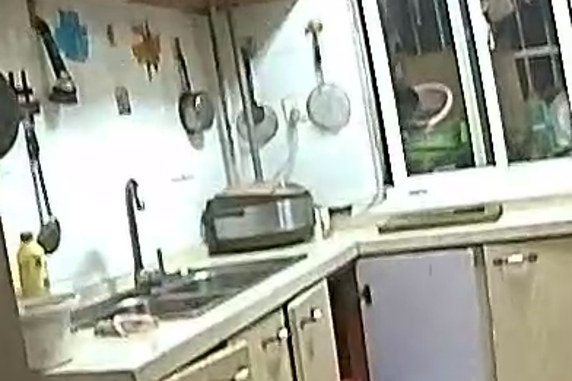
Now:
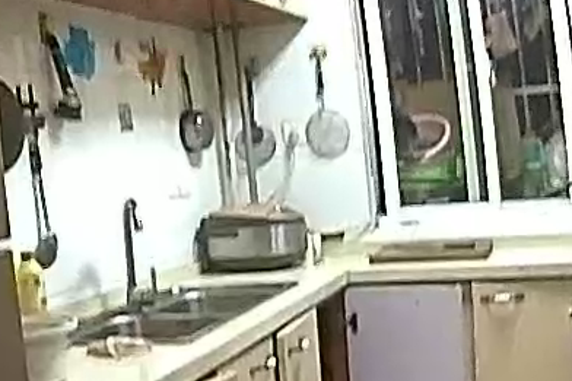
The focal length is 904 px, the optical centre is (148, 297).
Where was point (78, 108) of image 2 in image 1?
[73, 92]
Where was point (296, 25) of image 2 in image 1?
[290, 1]
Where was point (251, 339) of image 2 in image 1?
[261, 310]
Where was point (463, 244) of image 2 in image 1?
[472, 209]
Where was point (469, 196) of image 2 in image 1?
[475, 161]
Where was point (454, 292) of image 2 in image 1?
[466, 256]
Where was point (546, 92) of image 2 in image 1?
[547, 54]
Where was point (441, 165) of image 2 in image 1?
[445, 133]
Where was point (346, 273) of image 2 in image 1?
[356, 244]
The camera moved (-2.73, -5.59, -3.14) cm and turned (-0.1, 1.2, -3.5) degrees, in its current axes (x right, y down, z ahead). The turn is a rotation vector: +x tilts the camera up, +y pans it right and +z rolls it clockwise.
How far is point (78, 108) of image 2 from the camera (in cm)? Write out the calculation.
Match in image 1: (73, 92)
Lens distortion: small
Without the rotation = (73, 92) rotated by (0.1, -1.2, 3.5) degrees = (67, 85)
Shift in y = 85 - 108 = -23 px
Pixels from centre = 85 - 297 = -212 px
Depth = (focal length * move down - pixels from centre * move ahead) / shift = (904 * (-5.59) - (-212) * (-3.14)) / (-23) = (-5053.36 - 665.68) / (-23) = -5719.04 / (-23) = 248.7 cm
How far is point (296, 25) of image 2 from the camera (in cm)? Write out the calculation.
Match in image 1: (290, 1)
Lens distortion: too large to triangulate
Estimated depth: about 314.5 cm
